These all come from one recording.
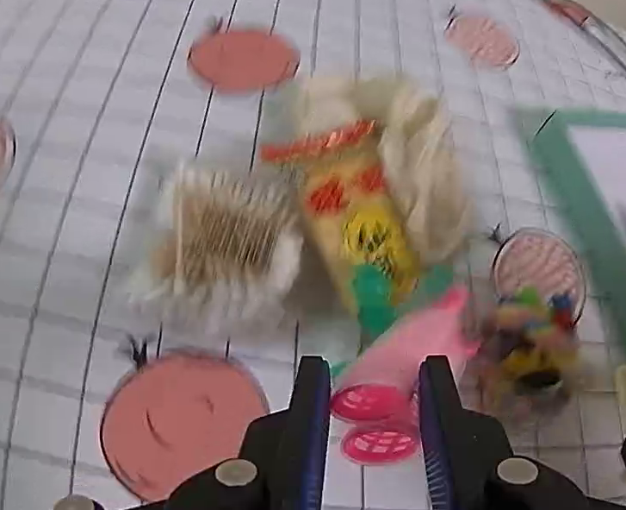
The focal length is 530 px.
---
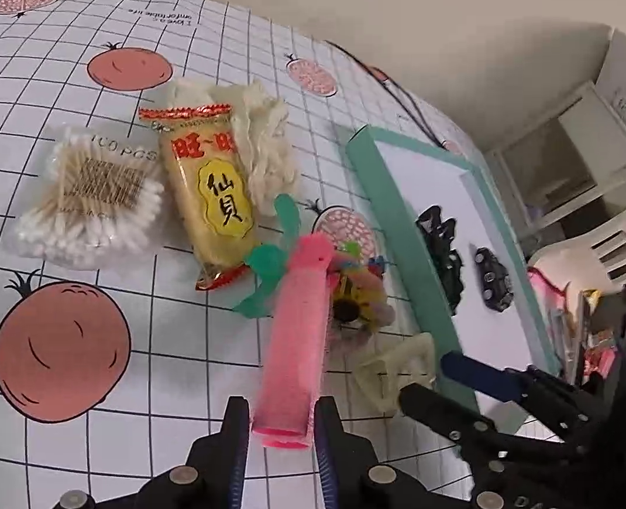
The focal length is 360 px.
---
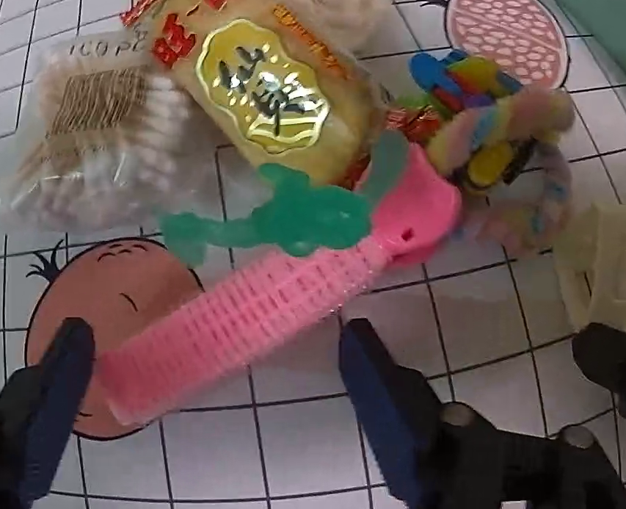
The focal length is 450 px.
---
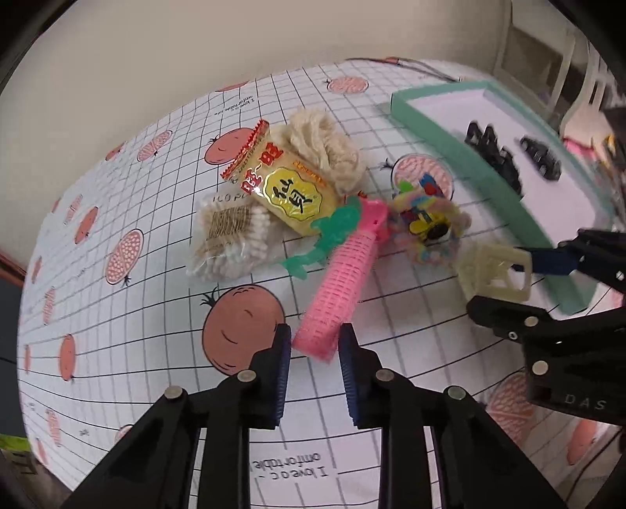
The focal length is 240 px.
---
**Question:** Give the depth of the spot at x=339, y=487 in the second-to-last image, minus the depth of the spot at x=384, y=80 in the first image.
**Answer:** -5.6 in

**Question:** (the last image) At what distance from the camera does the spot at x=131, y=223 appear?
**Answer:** about 9.0 in

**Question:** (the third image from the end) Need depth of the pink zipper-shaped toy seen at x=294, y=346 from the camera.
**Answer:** about 5.2 in

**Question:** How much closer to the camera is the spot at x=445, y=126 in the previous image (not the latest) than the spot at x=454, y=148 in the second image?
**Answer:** 15.8 in

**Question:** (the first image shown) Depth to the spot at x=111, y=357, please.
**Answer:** about 8.0 in

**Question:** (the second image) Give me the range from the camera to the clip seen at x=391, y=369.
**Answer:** about 7.8 in

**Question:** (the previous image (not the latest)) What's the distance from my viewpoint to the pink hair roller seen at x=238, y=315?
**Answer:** about 4.3 in

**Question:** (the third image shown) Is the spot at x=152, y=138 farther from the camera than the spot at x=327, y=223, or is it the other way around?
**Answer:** the spot at x=152, y=138

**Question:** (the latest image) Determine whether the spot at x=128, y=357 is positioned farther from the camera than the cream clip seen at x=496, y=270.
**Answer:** yep

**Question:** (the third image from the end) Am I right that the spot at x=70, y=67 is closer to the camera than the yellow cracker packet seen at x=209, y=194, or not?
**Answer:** nope

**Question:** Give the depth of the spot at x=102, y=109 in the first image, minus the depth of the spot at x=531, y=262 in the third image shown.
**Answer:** 4.9 in

